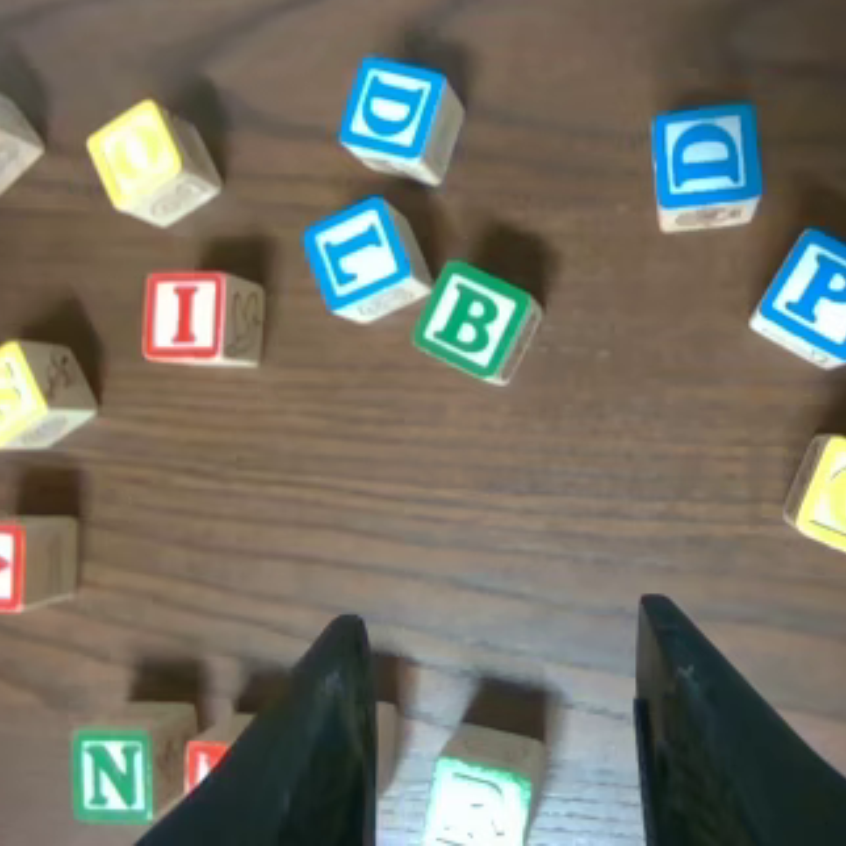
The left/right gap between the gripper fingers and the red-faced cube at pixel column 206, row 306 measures 9.4 cm to the left.
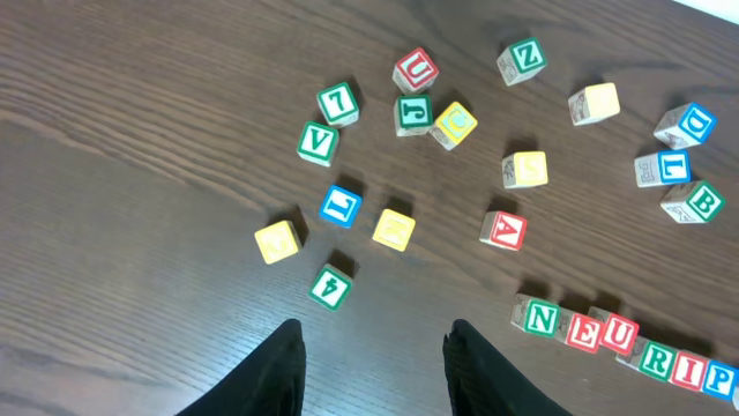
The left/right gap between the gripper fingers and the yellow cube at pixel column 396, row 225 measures 2.2 cm to the right.
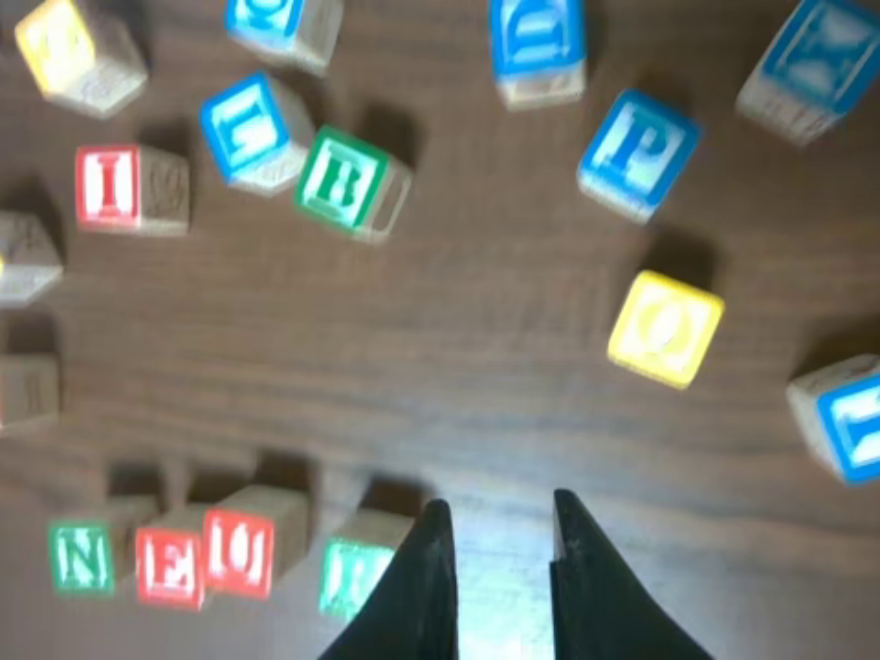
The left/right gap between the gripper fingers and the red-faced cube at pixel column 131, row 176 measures 14.1 cm to the left.
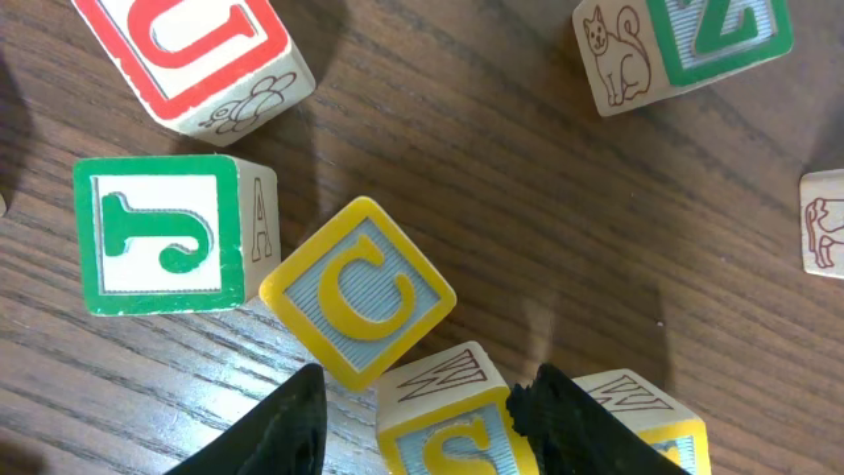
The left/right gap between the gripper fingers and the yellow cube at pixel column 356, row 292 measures 1.3 cm to the left.
